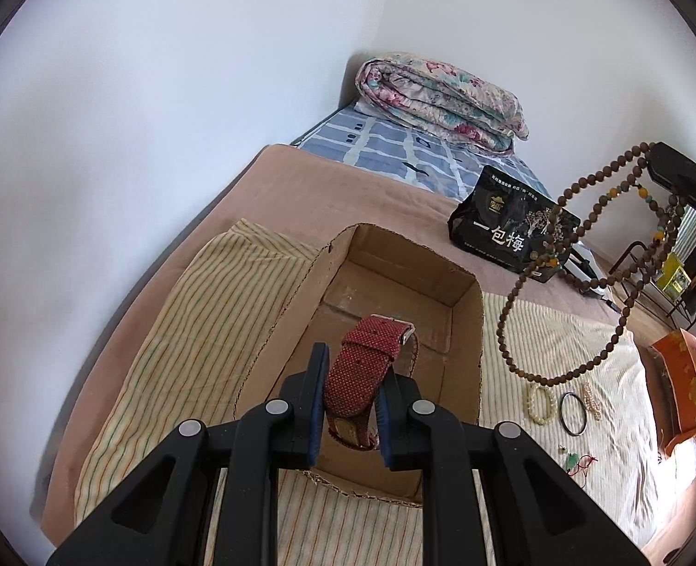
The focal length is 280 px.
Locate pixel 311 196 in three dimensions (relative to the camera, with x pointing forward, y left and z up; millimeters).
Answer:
(458, 60, 144)

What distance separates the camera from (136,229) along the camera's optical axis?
25.3cm

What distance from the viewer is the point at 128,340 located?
222 mm

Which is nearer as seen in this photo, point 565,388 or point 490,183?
point 565,388

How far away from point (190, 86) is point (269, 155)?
0.268m

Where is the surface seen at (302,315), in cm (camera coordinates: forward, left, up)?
(26.7, 4.3, -3.1)

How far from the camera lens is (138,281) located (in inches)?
11.01

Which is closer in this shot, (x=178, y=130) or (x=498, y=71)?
(x=178, y=130)

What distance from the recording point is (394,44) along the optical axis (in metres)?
1.091

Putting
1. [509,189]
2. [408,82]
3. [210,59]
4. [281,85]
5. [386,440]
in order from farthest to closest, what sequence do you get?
[408,82] > [281,85] > [509,189] > [210,59] > [386,440]

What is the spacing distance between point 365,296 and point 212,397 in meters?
0.197

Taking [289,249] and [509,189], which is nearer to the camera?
[289,249]

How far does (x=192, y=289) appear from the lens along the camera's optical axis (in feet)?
0.910

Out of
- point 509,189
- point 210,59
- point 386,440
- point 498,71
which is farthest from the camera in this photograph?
point 498,71

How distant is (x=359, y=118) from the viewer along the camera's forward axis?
0.951m

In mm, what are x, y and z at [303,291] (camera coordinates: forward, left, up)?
(253, 40, -7)

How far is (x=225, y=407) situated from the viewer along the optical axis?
0.703 ft

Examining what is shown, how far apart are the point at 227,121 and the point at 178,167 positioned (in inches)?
4.75

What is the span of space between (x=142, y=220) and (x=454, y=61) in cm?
159.4

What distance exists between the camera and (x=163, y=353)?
227mm

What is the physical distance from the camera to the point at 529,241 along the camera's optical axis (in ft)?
1.416

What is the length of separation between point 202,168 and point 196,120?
0.259ft

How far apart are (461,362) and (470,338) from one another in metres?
0.027
